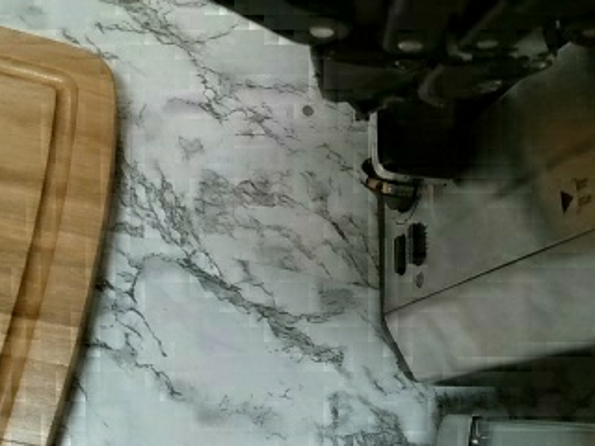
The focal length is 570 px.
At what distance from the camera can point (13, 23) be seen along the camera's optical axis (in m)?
0.279

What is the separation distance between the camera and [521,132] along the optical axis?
162 millimetres

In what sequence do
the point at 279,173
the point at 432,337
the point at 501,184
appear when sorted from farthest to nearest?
the point at 279,173, the point at 432,337, the point at 501,184

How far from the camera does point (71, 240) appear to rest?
0.767 feet

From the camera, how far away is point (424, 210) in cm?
21.8

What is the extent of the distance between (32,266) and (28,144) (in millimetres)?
53

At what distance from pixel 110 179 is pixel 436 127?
14.0 centimetres

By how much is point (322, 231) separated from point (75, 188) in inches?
4.51

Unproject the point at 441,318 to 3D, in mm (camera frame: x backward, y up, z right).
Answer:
(-202, -33, 50)

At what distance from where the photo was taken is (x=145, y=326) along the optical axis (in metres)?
0.248

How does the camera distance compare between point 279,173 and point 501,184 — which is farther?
point 279,173

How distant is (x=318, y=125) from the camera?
29.7cm

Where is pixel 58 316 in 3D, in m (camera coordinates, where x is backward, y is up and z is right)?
(-0.224, -0.037, -0.094)

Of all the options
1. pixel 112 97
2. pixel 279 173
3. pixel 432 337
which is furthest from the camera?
pixel 279 173

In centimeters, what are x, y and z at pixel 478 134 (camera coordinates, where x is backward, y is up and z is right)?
(-18.4, 2.8, 5.7)

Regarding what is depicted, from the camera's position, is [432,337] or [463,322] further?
[432,337]

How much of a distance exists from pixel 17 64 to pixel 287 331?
0.170 metres

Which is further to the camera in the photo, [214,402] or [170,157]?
[170,157]

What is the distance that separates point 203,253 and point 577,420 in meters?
0.195

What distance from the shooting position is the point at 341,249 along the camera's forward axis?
279 millimetres

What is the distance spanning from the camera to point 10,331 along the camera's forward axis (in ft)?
0.719

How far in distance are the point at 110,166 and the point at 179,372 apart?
94 mm

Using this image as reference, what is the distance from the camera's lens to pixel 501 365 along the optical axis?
18.1 centimetres
